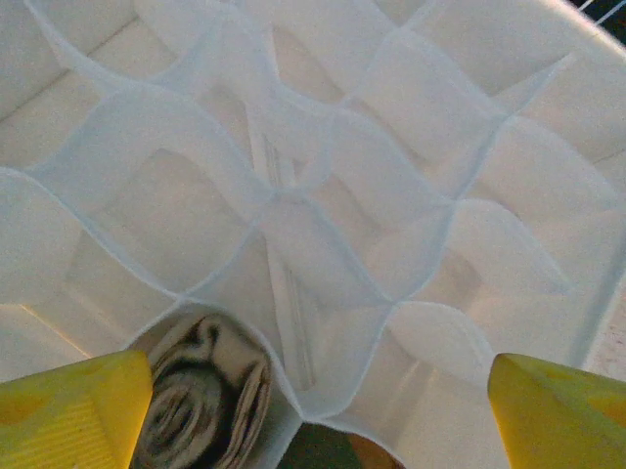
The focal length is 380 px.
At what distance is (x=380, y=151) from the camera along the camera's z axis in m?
0.195

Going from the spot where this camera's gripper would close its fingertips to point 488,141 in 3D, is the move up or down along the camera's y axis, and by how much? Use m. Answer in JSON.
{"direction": "up", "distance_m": 0.083}

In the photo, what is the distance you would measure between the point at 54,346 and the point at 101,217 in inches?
3.09

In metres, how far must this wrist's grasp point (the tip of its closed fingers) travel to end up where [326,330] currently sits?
0.156

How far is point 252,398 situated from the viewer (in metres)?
0.156

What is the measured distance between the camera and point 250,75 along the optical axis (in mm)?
216

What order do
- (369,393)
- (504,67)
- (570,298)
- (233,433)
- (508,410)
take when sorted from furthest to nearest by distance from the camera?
(369,393) → (504,67) → (570,298) → (233,433) → (508,410)

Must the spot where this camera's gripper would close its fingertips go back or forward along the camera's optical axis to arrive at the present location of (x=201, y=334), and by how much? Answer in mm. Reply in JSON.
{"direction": "forward", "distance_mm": 57}

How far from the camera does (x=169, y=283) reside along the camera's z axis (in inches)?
9.23

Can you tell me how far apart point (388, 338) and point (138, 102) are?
0.667ft

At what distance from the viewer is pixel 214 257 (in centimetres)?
24.4

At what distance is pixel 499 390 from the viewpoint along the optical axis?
0.290ft

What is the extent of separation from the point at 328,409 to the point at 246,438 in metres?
0.036

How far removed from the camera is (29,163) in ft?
0.730

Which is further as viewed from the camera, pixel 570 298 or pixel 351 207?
pixel 351 207

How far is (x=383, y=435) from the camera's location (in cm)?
24.3

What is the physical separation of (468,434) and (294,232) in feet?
0.610

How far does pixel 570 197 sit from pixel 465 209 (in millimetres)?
72

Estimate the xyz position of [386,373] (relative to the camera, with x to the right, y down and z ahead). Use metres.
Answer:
(0.049, 0.093, 0.252)

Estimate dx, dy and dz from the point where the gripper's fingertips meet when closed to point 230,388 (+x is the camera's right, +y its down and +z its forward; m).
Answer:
(-0.035, 0.028, 0.060)

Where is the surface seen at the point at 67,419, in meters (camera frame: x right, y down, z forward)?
(-0.042, 0.032, 0.065)

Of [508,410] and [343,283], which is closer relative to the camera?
[508,410]

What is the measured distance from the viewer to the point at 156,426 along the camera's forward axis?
144mm

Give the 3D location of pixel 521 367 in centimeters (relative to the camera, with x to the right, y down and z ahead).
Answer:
(4.4, 2.8, 8.0)

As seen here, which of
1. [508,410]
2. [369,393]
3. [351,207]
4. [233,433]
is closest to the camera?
[508,410]

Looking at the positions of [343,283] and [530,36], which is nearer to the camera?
[343,283]

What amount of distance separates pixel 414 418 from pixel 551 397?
8.01 inches
